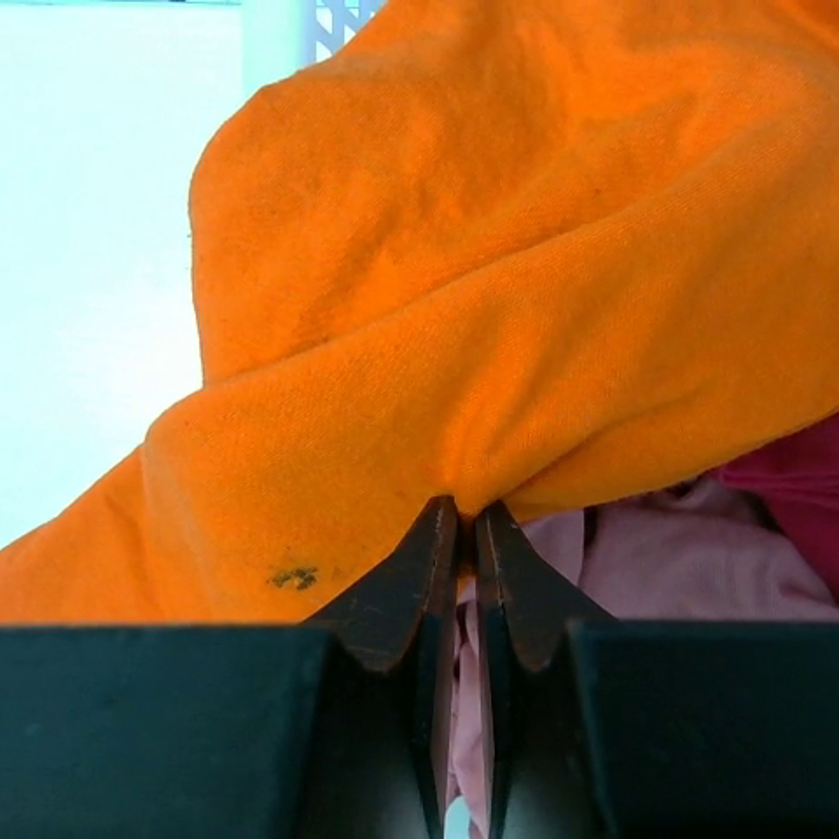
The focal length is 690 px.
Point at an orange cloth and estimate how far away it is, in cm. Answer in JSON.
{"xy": [544, 254], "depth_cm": 12.5}
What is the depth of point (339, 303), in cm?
14.0
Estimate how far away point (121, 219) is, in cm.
27.5
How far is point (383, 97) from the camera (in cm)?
14.0
